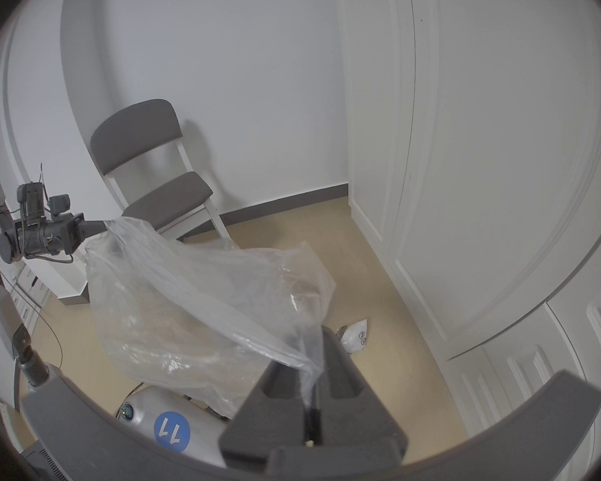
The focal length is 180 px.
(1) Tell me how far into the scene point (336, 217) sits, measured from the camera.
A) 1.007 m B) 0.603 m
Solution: A)
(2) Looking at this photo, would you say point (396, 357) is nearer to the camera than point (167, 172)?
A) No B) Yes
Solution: B)
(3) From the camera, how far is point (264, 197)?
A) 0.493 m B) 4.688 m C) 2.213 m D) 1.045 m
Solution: D)
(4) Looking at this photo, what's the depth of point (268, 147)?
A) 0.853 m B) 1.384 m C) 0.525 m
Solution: A)
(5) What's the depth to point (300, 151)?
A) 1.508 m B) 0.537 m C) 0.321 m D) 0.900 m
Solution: D)
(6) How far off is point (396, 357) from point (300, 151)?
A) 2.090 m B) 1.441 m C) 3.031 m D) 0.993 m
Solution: D)
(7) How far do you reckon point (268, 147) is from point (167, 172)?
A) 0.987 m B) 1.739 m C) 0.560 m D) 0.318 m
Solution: C)
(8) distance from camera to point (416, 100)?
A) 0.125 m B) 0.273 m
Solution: B)
